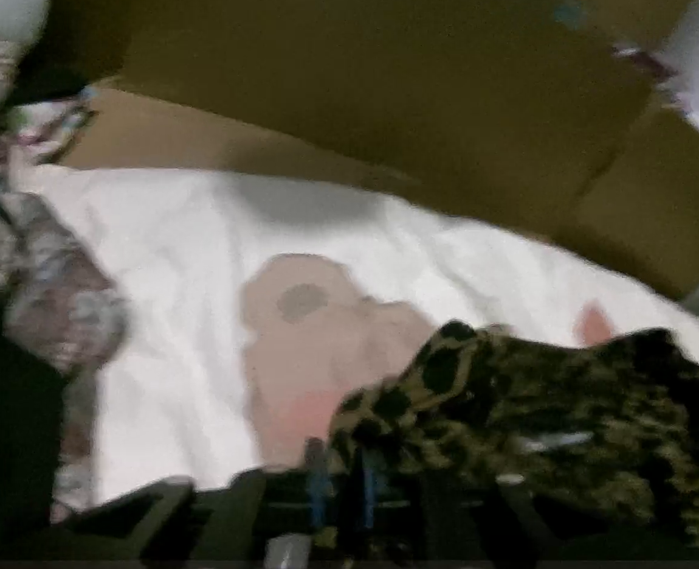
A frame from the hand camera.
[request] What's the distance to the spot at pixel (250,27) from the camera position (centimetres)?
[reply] about 36.2cm
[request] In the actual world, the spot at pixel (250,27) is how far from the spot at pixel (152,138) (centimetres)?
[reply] about 13.5cm
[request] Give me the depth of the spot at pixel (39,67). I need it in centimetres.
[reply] about 30.3cm
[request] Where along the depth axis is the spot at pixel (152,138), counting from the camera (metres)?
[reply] about 0.348m
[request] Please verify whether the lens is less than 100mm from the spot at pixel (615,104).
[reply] no
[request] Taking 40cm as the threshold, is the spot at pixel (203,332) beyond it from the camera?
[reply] no
